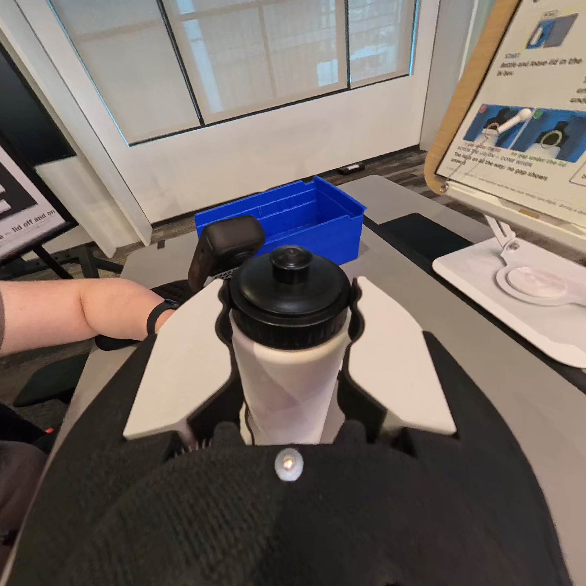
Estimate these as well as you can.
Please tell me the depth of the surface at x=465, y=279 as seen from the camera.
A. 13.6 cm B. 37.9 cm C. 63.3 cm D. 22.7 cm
B.

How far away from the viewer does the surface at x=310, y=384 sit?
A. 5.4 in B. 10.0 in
A.

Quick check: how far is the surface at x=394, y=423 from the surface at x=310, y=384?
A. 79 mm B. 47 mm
A.

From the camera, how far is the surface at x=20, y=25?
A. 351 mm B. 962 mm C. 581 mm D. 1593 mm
D.

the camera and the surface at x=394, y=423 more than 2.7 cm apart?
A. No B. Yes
B.

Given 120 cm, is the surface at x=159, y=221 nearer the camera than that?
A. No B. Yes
A.

